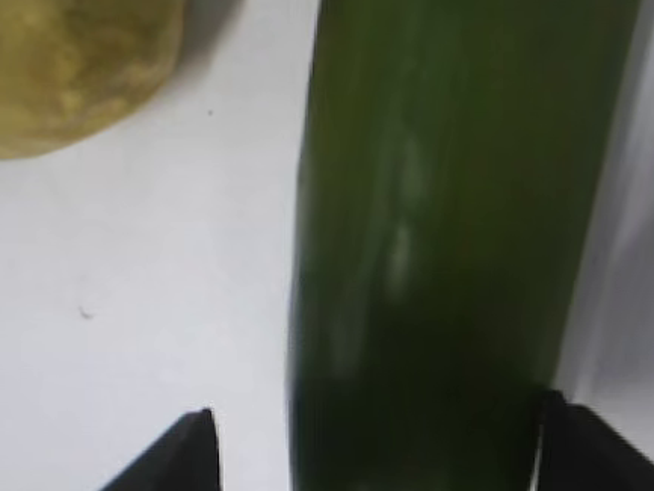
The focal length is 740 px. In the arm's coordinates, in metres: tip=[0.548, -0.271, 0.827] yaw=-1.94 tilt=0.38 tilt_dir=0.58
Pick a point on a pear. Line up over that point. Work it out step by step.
Pear: pixel (38, 40)
Where the gripper would land: (379, 455)
Gap right in the picture ≈ -0.052 m
Gap up in the picture ≈ 0.065 m
Picture right, in the arm's axes = (cos(yaw), sin(yaw)) = (cos(-1.94), sin(-1.94)) = (-0.361, -0.933)
Picture up, in the arm's axes = (-sin(yaw), cos(yaw)) = (0.933, -0.361)
Move = gap right · picture right + gap up · picture up = -0.052 · (-0.361, -0.933) + 0.065 · (0.933, -0.361) = (0.079, 0.025) m
Target = tip + move = (0.548, -0.271) + (0.079, 0.025) = (0.627, -0.246) m
Distance to move = √(0.079² + 0.025²) = 0.083 m
Already lined up (within 0.02 m)? 0.083 ≥ 0.02, so no
